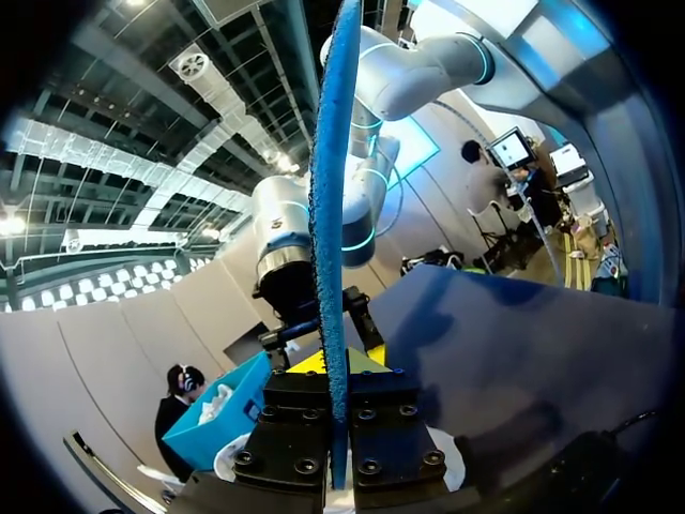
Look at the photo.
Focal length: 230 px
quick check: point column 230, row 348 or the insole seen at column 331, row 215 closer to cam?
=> insole seen at column 331, row 215
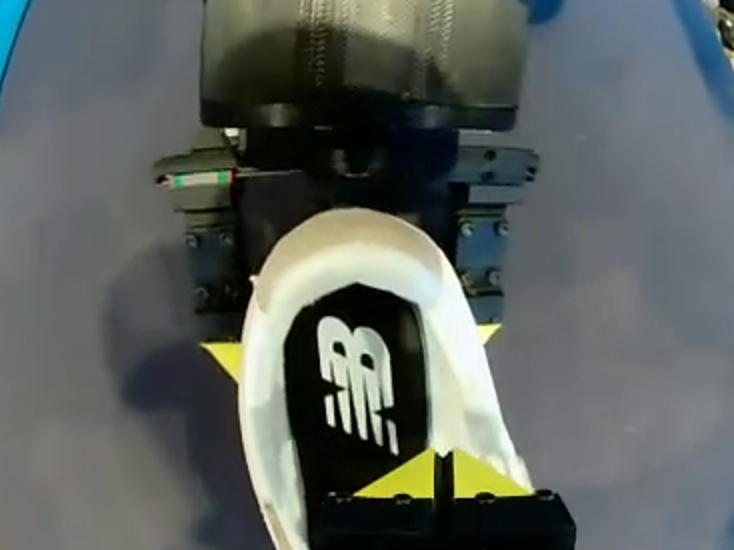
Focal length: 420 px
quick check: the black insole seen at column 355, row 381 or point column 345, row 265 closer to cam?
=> point column 345, row 265
